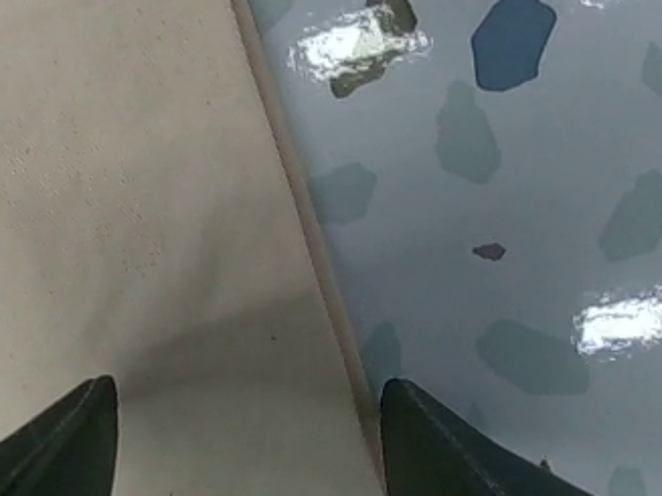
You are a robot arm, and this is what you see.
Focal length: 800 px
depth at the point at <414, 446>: 12 cm
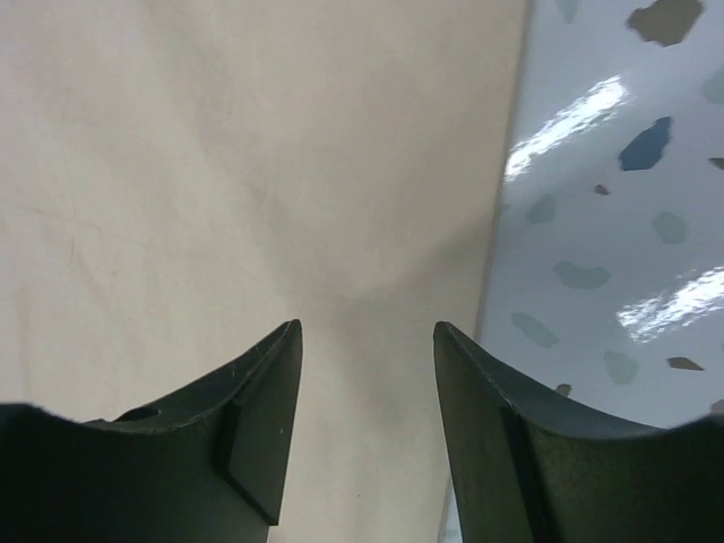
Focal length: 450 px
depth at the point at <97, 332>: 27 cm
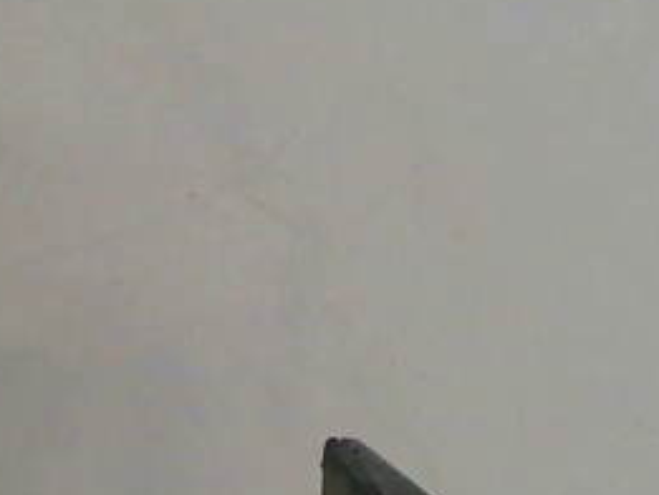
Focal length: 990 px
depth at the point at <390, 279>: 28 cm
